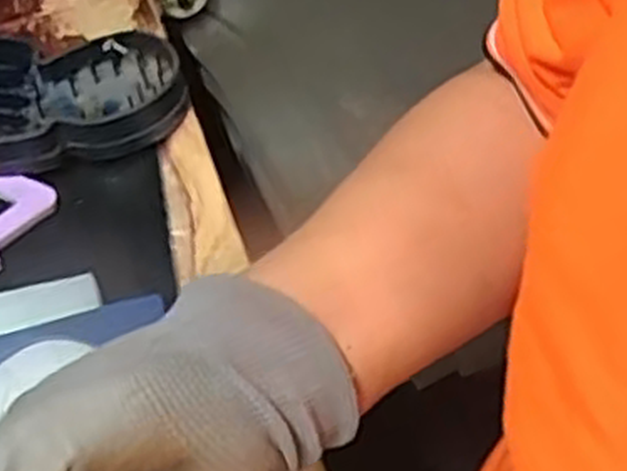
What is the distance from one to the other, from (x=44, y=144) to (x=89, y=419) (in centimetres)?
37.2

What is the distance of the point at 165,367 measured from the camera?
0.835 feet

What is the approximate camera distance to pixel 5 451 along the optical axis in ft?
0.76

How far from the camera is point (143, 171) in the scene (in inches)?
23.83

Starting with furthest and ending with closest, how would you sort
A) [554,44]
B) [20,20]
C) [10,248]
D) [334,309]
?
[20,20] → [10,248] → [554,44] → [334,309]

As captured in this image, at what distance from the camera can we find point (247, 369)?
0.27 meters

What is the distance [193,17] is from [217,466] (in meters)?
0.59

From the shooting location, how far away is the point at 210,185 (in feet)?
1.94

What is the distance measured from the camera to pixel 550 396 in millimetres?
260

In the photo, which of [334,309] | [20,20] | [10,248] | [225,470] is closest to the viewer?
[225,470]

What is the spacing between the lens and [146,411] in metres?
0.24

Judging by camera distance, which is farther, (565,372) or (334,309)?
(334,309)

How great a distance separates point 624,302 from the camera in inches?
9.73

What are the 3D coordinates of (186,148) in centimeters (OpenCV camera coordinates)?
(-8.3, -5.7, 60.5)

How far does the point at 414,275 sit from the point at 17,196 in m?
0.35

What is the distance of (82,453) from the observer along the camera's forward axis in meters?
0.23

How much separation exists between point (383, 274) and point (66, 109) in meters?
0.37

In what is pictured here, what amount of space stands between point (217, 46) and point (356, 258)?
1.656ft

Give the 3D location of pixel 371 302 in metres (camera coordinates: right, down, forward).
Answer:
(0.019, 0.022, 0.306)

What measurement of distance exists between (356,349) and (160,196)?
326mm

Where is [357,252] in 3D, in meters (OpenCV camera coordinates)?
(0.015, 0.006, 0.311)

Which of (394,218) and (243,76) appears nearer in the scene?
(394,218)

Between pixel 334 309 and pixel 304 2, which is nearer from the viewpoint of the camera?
pixel 334 309
